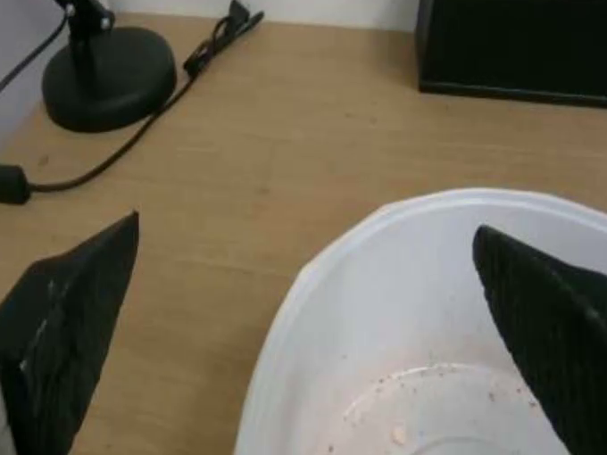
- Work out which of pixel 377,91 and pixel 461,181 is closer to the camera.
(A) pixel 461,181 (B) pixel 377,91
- A
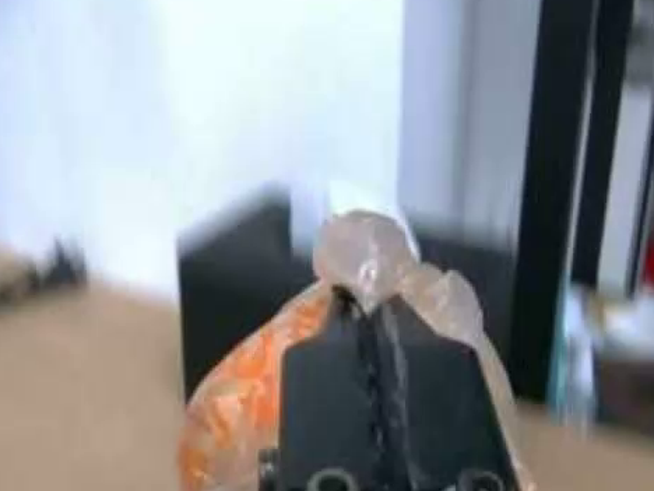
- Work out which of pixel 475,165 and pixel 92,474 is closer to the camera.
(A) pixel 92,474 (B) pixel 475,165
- A
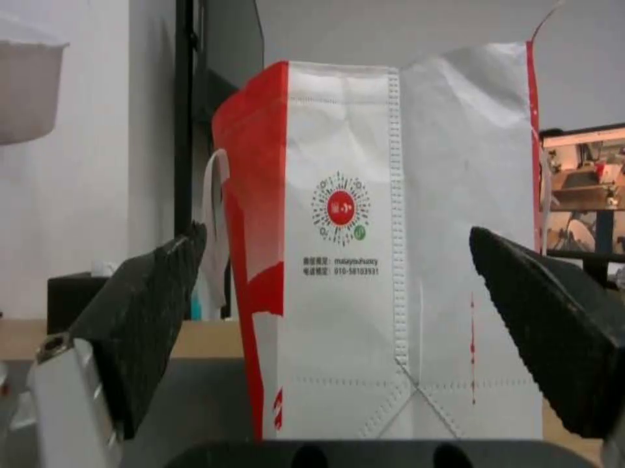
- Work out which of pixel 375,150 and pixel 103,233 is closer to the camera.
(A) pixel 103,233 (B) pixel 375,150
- B
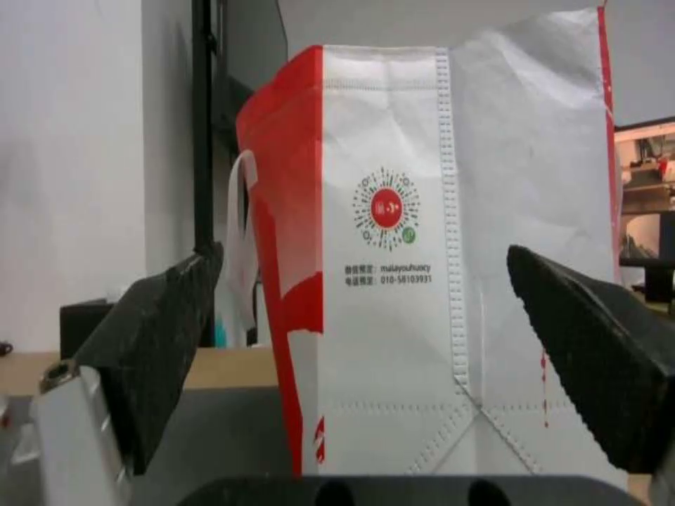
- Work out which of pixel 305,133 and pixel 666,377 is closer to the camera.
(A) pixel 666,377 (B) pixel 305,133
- A
